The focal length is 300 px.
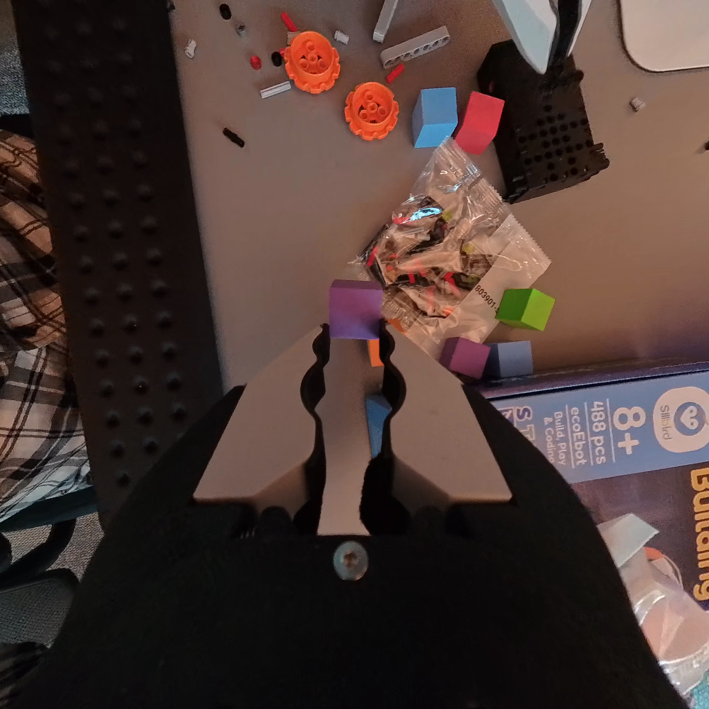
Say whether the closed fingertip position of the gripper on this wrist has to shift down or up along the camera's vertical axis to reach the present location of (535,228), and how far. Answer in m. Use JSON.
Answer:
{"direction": "up", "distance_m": 0.088}

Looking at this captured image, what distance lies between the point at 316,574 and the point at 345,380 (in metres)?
0.192

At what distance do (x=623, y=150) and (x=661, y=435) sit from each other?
22.6cm

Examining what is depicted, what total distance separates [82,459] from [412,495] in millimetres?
392

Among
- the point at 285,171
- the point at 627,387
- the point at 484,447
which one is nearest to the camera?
the point at 484,447

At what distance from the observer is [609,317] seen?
0.249 m

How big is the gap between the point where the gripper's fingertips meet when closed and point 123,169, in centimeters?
20.0

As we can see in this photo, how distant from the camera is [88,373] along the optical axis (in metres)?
0.209

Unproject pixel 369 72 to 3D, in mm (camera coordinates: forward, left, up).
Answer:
(231, -12, 218)

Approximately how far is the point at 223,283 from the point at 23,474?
248mm

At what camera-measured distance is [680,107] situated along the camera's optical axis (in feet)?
0.803

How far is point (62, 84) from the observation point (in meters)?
0.199

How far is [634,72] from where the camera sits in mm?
242

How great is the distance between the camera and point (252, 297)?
23.3 cm

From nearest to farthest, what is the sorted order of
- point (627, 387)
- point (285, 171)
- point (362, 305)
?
1. point (362, 305)
2. point (627, 387)
3. point (285, 171)

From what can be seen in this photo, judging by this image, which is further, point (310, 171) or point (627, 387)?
point (310, 171)

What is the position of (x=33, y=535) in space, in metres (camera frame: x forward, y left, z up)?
(0.938, 1.013, -0.571)

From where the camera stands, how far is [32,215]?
26.9cm

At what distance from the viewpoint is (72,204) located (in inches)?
8.00

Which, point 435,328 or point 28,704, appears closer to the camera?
point 28,704

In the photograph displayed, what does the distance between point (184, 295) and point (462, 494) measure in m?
0.218

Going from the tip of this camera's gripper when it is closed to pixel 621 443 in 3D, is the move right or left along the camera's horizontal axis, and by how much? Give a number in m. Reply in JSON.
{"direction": "right", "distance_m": 0.172}

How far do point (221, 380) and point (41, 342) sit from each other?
0.489ft

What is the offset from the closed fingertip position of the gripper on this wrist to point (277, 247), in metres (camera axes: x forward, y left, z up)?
(0.080, 0.060, 0.068)

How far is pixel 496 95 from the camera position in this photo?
22.2 centimetres

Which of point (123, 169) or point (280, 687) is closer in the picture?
point (280, 687)

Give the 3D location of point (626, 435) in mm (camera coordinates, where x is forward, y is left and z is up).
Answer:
(192, -175, -53)
